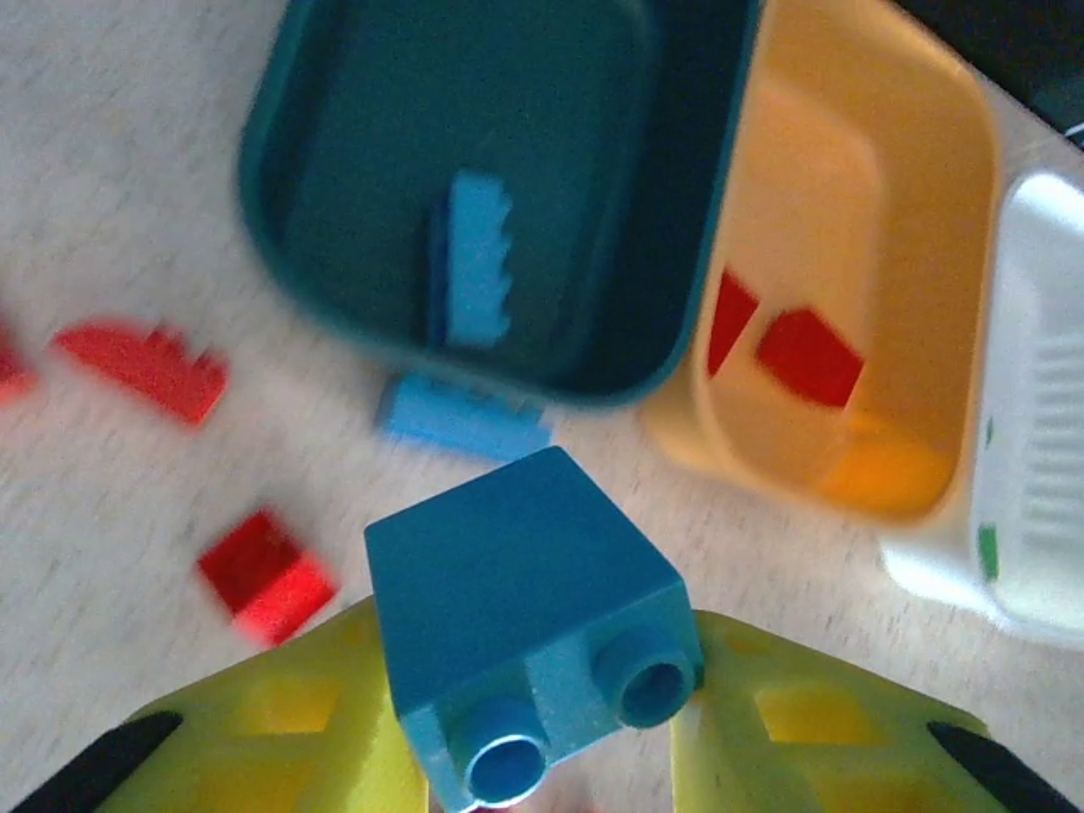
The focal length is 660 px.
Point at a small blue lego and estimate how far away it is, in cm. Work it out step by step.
Position in the image: (539, 630)
Edges: (391, 687), (668, 563)
Span in pixels = sqrt((668 - 391)^2 + (687 - 563)^2) = 303 px
True span ≈ 3.3 cm
Depth = focal length * true span / span in pixels = 660 * 3.3 / 303 = 7.2 cm
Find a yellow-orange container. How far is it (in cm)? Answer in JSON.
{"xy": [864, 187], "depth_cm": 38.4}
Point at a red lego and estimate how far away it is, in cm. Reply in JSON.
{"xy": [273, 585], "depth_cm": 21.8}
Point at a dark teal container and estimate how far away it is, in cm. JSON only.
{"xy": [600, 105], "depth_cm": 31.4}
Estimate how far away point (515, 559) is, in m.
0.080
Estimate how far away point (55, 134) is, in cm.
22.6
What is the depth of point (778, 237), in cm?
35.5
